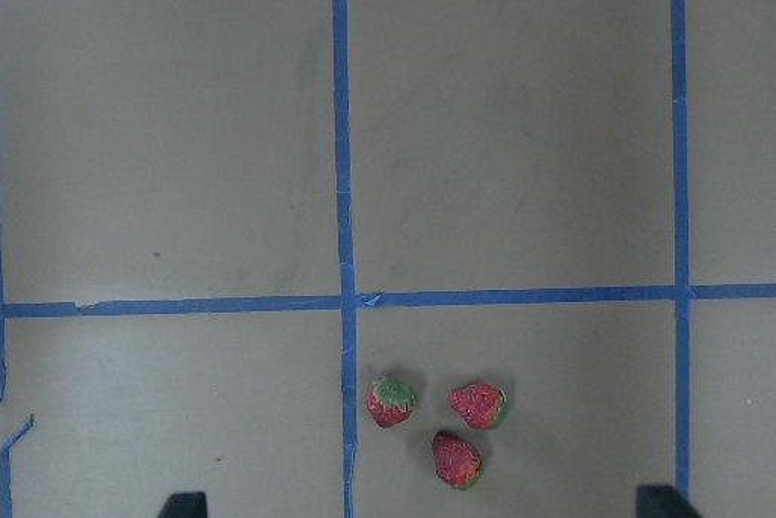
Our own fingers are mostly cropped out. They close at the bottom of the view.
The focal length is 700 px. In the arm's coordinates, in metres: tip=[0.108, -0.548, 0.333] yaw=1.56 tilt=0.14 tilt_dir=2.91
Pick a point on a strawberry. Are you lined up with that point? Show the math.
Strawberry: at (477, 402)
Going straight down, the gripper lands at: (374, 348)
Error right in the image ≈ 0.067 m
Error up in the image ≈ -0.035 m
Image right, in the arm's axes = (cos(yaw), sin(yaw)) = (cos(1.56), sin(1.56)) = (0.011, 1.000)
Image up, in the arm's axes = (-sin(yaw), cos(yaw)) = (-1.000, 0.011)
Move = error right × image right + error up × image up = 0.067 × (0.011, 1.000) + (-0.035) × (-1.000, 0.011) = (0.036, 0.067) m
New position = tip + move = (0.108, -0.548) + (0.036, 0.067) = (0.144, -0.481) m
Length of the move = √(0.036² + 0.067²) = 0.076 m
Lined up (within 0.02 m)? 0.076 ≥ 0.02, so no
